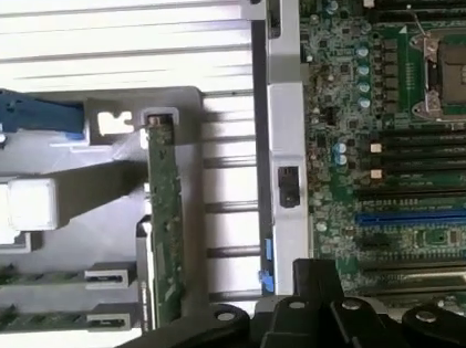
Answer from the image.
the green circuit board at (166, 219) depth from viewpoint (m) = 0.326
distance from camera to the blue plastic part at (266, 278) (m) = 0.245
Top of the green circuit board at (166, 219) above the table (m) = 0.075
